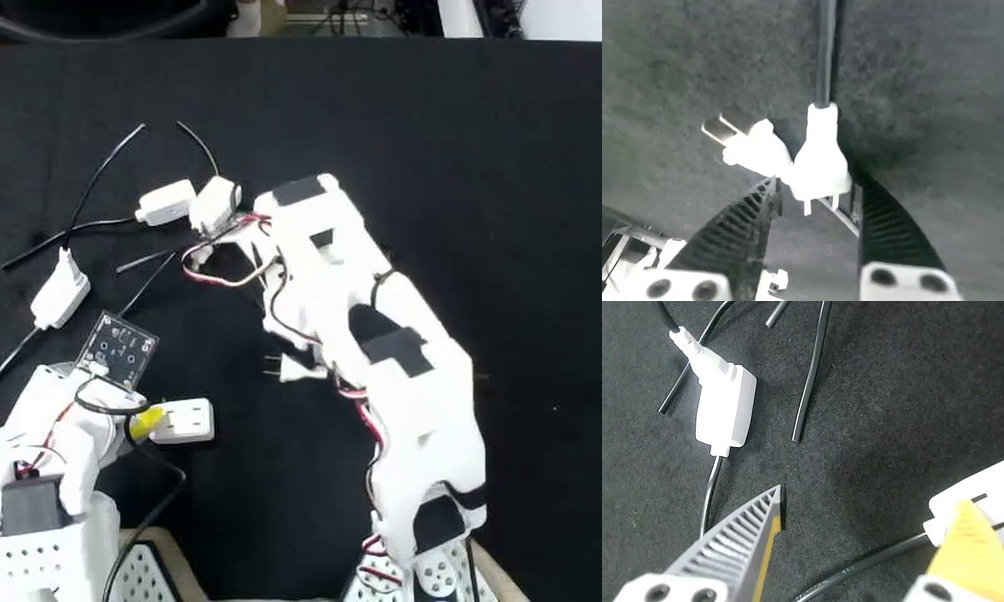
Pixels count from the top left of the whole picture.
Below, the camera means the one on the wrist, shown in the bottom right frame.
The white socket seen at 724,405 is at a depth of 191 mm.
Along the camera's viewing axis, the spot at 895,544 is 148 mm out.
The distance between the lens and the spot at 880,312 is 164 mm.
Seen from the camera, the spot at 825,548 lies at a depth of 163 mm.
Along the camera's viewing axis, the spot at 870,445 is 158 mm out.
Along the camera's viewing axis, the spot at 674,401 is 229 mm out.
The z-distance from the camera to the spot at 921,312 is 155 mm.
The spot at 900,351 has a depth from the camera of 157 mm.
